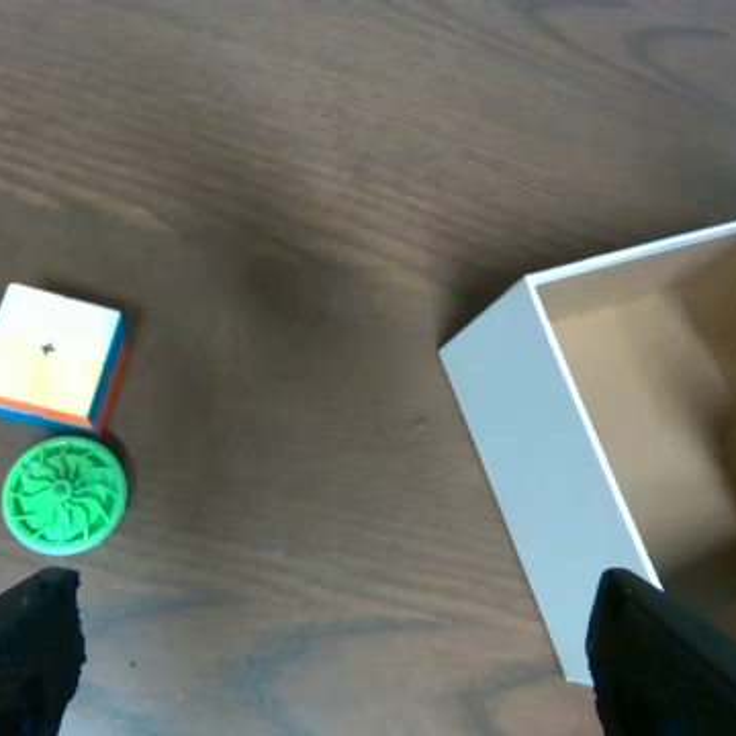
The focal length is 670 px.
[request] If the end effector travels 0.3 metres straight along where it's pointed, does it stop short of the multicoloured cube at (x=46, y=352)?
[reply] nope
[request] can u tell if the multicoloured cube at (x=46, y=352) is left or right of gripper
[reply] left
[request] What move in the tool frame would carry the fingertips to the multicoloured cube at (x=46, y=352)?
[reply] left 0.118 metres, down 0.045 metres, forward 0.183 metres
